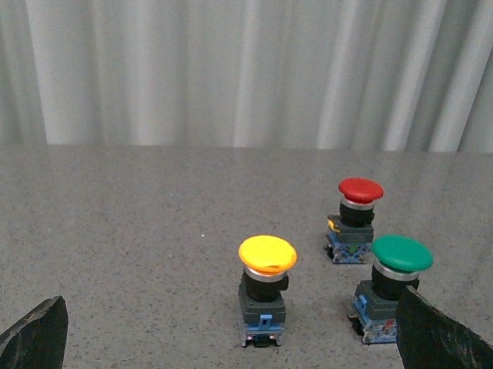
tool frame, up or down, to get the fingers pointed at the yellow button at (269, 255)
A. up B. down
B

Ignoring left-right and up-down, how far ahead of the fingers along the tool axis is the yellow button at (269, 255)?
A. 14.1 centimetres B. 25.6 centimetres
A

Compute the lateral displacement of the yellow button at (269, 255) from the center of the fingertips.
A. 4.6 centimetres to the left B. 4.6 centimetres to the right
B

